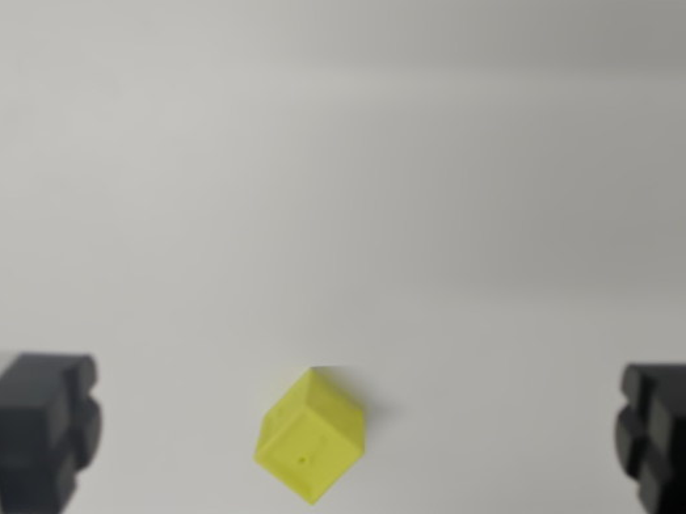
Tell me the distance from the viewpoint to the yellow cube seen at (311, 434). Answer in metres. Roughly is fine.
about 0.45 m

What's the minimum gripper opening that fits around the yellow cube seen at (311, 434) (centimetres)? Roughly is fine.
about 8 cm

